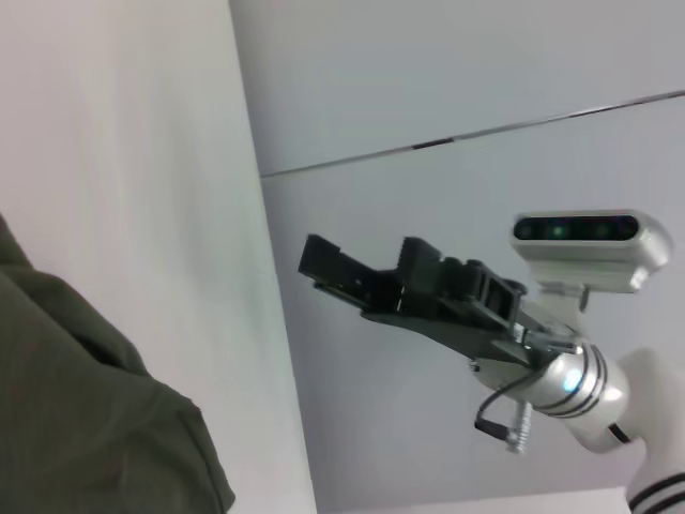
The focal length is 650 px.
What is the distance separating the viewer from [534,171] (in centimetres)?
63.3

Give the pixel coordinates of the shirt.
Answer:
(75, 407)

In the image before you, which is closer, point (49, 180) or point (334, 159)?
point (49, 180)

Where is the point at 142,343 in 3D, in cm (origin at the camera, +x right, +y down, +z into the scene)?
(-11.6, 4.9, 39.5)

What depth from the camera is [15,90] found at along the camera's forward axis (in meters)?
0.318

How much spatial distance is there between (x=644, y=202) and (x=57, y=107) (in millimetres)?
514

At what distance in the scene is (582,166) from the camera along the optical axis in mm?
624

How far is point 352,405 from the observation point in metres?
0.700

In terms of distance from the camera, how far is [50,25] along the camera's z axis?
1.165 ft

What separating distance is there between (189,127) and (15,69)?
0.201 metres

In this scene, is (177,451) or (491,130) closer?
(177,451)

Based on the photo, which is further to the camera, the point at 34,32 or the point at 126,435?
the point at 34,32

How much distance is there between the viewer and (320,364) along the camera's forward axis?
0.702 m

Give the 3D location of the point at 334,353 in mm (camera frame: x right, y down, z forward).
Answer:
(-1, 99, 697)

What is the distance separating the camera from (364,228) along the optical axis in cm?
67.5

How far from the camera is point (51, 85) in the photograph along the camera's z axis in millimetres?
348

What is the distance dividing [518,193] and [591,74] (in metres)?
0.126

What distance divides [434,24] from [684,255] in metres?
0.322
